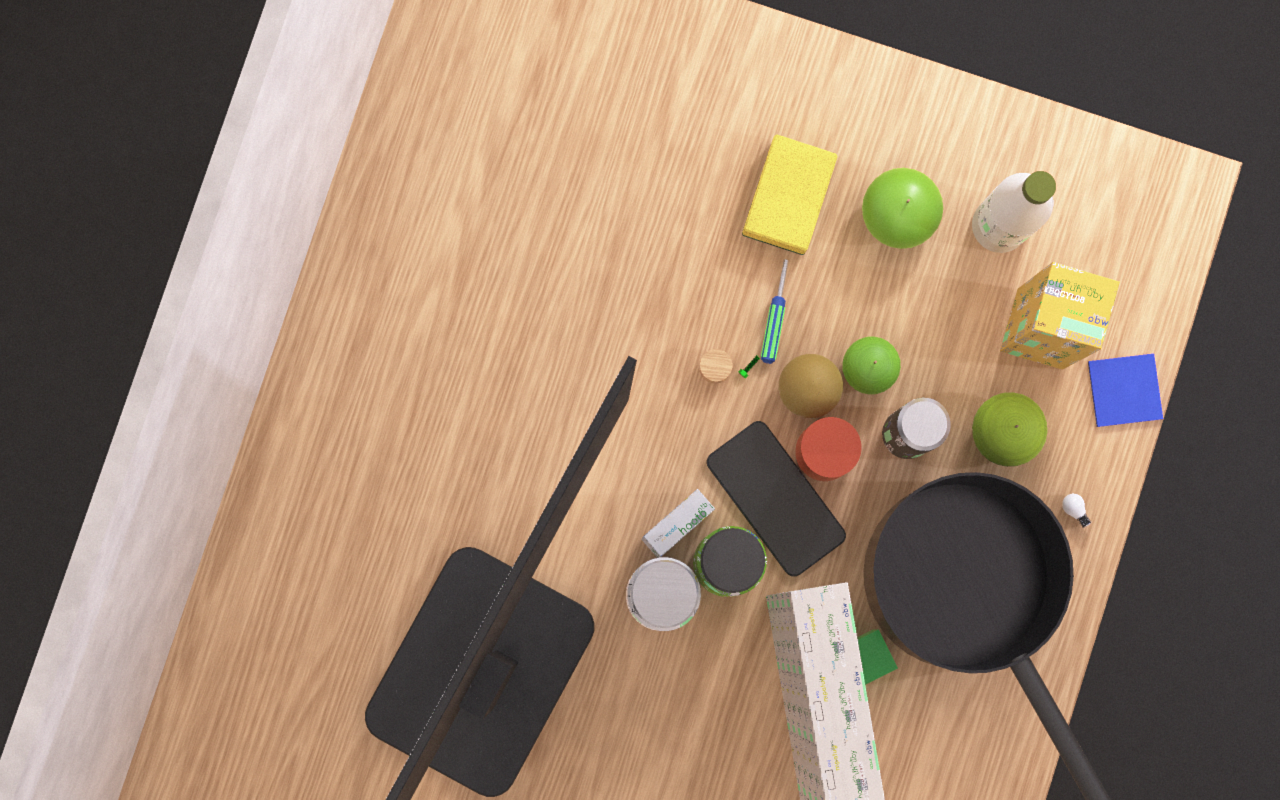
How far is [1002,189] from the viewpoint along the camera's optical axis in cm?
245.7

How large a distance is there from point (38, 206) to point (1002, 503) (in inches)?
60.42

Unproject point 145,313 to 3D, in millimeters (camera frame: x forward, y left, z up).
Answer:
(3426, 686, 120)

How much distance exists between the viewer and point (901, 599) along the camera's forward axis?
2565mm

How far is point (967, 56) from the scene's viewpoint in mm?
3486

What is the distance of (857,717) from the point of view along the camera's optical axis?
225.7 centimetres

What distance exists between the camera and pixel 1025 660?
245.2 centimetres

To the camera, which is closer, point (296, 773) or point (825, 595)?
point (825, 595)

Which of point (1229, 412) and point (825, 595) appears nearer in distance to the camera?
point (825, 595)

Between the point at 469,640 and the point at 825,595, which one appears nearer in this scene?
the point at 825,595

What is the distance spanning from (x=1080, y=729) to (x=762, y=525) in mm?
1020

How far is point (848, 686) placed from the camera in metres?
2.260

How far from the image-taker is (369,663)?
255.0cm

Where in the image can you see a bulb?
(1076,509)

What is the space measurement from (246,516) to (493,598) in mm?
270

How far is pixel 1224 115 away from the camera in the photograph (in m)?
3.487

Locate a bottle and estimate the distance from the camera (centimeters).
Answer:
[1014,211], 244.0 centimeters

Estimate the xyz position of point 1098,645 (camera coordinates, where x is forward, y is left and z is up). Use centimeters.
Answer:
(341.5, -63.4, -33.9)

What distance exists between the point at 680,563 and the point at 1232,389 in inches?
50.00
